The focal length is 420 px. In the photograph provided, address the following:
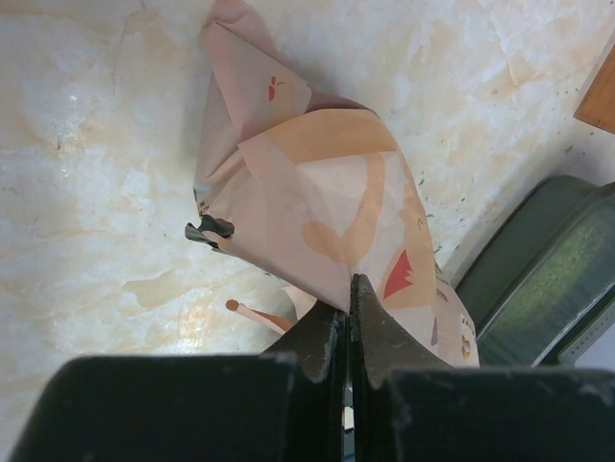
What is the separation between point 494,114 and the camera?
1.101 ft

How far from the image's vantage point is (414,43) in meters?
0.266

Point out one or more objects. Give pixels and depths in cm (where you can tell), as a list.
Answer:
- bag (319,207)
- box (513,260): 40.4 cm
- litter (555,274): 37.9 cm

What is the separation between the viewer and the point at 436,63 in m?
0.282

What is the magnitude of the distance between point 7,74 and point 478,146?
319mm

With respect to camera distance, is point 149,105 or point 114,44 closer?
point 114,44

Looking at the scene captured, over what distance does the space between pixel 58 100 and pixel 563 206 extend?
41.4 centimetres

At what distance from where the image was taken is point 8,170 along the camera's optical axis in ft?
0.690

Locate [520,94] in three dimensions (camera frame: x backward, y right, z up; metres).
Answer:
(-0.336, 0.182, 0.116)

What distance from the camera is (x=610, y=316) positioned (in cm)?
57.3

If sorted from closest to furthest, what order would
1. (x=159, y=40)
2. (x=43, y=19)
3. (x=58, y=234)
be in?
(x=43, y=19) < (x=159, y=40) < (x=58, y=234)

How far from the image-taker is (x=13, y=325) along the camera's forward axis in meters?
0.256

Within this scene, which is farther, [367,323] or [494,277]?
[494,277]

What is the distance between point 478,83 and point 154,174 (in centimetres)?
24.2

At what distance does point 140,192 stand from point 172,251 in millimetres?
47

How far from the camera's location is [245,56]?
8.42 inches

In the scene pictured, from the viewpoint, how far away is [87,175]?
0.227 metres

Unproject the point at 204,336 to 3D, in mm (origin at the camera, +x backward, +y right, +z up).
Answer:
(-328, -78, -81)
